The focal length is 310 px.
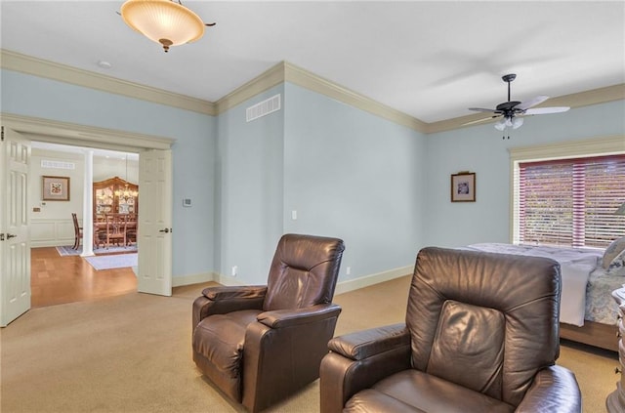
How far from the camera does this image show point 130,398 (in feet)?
6.64

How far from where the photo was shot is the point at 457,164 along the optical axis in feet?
19.2

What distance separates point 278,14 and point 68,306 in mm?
4106

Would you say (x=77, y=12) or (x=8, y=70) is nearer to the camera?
(x=77, y=12)

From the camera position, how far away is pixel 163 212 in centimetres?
438

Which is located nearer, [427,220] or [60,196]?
[427,220]

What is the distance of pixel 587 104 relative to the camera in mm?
4480

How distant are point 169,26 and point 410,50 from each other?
2453mm

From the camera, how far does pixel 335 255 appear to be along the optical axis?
2268 millimetres

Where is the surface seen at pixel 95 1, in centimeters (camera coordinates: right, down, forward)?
(-182, -172, 259)

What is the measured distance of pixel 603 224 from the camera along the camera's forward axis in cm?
444

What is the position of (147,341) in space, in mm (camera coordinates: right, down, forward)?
(-1524, 1248, 2867)

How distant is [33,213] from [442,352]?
1085cm

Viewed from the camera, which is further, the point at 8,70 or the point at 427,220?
the point at 427,220

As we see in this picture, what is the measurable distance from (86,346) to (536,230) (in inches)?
242

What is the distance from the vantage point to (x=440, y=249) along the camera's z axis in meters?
1.77

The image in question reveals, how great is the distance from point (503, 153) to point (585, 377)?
12.6 feet

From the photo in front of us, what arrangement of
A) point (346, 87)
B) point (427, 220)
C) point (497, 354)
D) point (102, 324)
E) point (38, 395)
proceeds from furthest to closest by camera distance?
point (427, 220) > point (346, 87) > point (102, 324) > point (38, 395) > point (497, 354)

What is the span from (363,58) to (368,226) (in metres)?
2.51

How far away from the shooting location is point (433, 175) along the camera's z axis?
625 centimetres

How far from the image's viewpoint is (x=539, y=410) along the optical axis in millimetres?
1028

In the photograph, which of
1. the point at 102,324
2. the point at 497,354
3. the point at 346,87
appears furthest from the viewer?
the point at 346,87

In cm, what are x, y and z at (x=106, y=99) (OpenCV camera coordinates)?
(-271, -141, 408)
